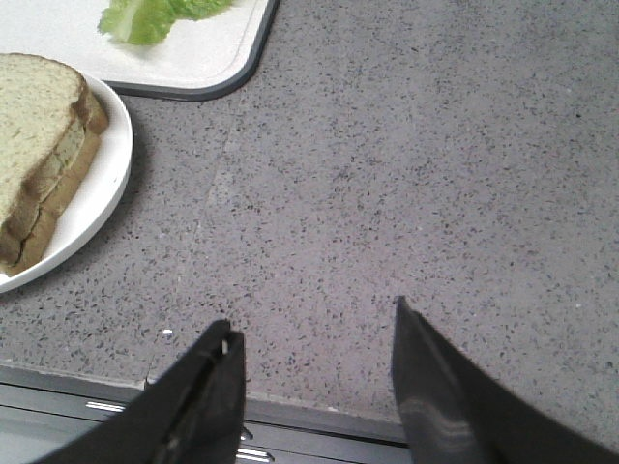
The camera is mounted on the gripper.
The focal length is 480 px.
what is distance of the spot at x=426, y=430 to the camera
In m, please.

Depth: 0.081 m.

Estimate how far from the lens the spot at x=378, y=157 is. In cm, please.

Somewhere near 31.5 cm.

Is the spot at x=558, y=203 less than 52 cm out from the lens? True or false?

True

